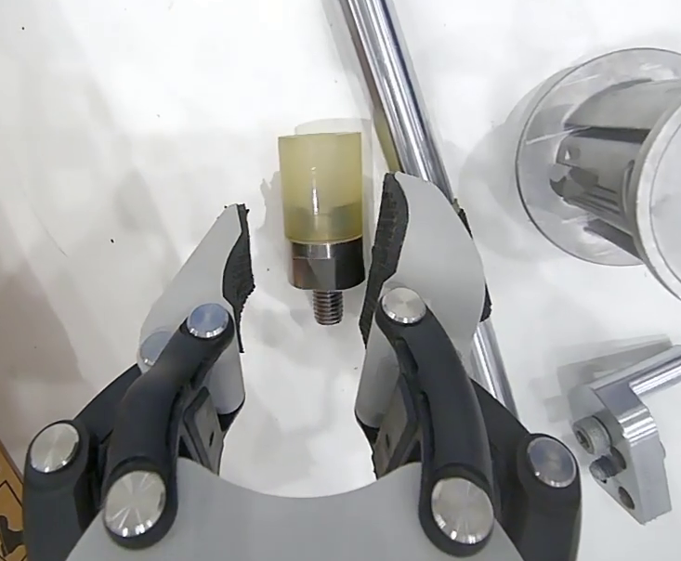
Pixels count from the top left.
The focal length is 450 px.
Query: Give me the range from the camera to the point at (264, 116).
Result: 0.549 metres.
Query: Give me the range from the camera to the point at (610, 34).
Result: 0.494 metres.
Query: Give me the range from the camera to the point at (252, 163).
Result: 0.570 metres.
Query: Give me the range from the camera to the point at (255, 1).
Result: 0.506 metres.
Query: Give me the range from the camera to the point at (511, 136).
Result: 0.546 metres.
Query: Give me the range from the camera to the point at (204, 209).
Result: 0.594 metres.
